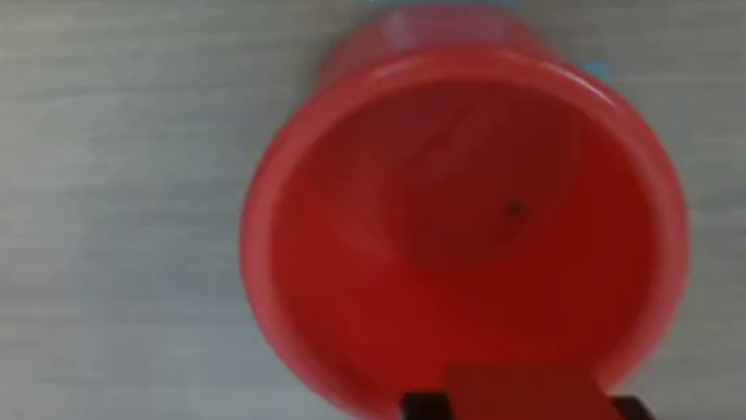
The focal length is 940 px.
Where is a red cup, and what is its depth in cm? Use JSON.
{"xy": [463, 202], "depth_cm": 27.2}
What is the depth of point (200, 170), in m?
0.28
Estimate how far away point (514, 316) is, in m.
0.25
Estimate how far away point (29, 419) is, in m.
0.32
